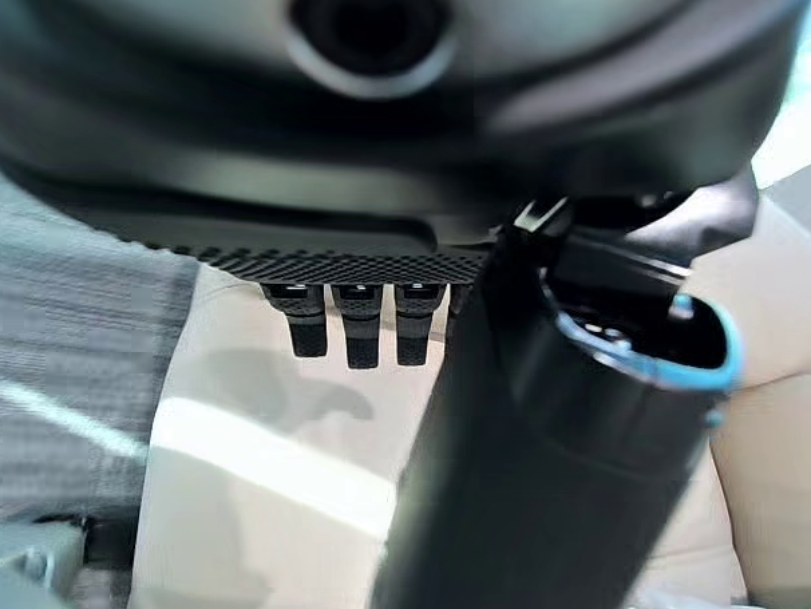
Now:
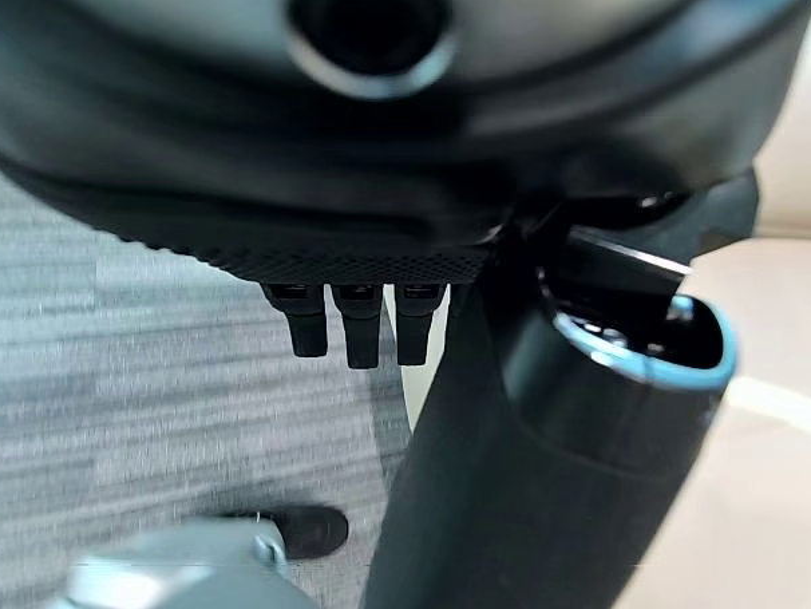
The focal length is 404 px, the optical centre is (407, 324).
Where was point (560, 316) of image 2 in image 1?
on the gripper
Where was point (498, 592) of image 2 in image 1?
on the gripper
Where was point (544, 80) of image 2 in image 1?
on the gripper
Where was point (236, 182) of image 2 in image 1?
on the gripper
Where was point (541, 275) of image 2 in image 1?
on the gripper
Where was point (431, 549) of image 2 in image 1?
on the gripper
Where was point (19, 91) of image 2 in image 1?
on the gripper
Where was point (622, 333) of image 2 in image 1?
on the gripper
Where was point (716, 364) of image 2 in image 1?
on the gripper
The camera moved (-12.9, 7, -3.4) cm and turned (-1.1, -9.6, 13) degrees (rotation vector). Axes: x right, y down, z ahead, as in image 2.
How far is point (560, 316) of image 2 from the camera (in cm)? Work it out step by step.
Same point in image 1: it moves with the camera, so can't triangulate
Estimated depth ≈ 5.6 cm
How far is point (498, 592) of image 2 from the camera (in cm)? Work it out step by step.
Same point in image 1: it moves with the camera, so can't triangulate
Estimated depth ≈ 6.5 cm
